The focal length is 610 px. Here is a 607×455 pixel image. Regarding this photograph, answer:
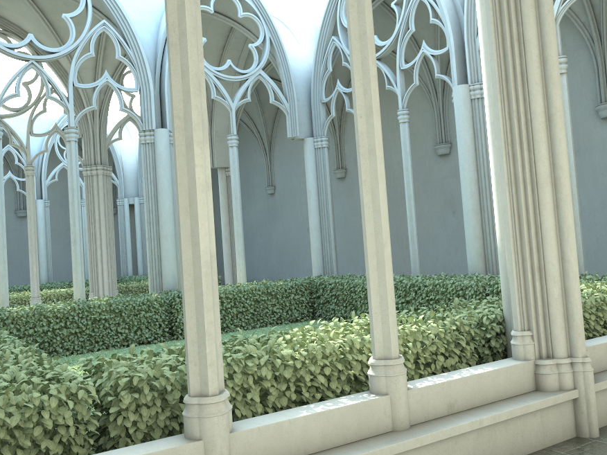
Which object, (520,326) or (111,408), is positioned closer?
(111,408)

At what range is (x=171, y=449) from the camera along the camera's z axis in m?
3.13

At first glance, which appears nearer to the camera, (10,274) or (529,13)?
(529,13)

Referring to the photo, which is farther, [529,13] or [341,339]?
[529,13]

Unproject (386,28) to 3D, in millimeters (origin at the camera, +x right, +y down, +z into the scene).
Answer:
(2221, -5339, 16451)

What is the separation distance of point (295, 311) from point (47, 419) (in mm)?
9182

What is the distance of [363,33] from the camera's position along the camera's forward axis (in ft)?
13.3

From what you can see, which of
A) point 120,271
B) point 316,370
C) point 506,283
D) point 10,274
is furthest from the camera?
point 120,271

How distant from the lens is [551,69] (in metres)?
4.77

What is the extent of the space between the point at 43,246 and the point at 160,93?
13.0 metres

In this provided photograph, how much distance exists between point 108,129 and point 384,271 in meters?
23.8

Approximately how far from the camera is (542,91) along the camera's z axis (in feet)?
15.7

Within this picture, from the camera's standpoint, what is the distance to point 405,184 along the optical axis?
1171 cm

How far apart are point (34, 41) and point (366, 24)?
348 inches

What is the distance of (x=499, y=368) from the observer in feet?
14.8

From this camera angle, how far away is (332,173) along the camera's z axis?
20835mm

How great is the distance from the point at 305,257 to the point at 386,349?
60.4 ft

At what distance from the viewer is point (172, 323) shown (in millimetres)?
11014

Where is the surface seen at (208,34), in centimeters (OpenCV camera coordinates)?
(-253, -517, 1628)

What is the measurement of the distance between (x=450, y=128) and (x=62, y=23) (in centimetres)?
1006

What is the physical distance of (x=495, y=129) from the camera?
4.96 metres

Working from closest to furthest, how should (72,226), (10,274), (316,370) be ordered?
(316,370)
(72,226)
(10,274)

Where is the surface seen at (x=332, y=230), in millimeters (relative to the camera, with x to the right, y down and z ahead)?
(664, 62, 13922)
